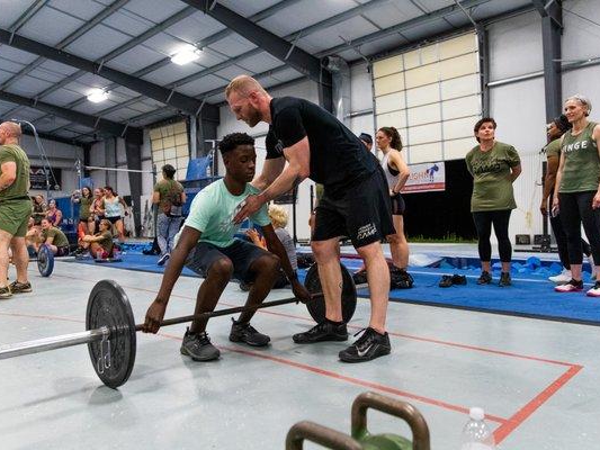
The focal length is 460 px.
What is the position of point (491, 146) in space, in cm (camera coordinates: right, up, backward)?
(148, 61, -354)

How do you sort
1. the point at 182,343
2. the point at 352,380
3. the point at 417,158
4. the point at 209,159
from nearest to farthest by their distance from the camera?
the point at 352,380 < the point at 182,343 < the point at 209,159 < the point at 417,158

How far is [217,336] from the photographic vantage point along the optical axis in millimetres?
2326

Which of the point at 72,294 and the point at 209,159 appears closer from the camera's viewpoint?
the point at 72,294

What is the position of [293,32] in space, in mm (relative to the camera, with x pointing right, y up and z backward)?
(-145, 4164, -9900)

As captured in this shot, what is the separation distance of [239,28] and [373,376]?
8.96 m

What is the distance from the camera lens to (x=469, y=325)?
2358 millimetres

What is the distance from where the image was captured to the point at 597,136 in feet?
9.28

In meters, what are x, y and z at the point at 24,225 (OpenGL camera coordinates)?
(-2.16, 0.00, -3.61)

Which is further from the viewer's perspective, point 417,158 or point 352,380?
point 417,158

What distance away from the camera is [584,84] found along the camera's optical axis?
780 centimetres

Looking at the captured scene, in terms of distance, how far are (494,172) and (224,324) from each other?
232 cm

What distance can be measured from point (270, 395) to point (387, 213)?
940 millimetres

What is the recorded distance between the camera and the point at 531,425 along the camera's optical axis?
122 centimetres

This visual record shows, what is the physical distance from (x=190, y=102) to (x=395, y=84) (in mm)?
6457

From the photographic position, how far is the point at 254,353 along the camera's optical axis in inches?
78.4

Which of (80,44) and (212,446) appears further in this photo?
(80,44)

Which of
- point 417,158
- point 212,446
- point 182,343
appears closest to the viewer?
point 212,446

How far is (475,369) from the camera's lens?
5.54 ft

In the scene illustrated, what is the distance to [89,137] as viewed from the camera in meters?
19.3

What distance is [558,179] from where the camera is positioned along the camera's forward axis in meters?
3.15

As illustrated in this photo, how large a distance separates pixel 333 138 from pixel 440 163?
8.10 m

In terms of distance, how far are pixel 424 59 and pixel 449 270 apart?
619 cm
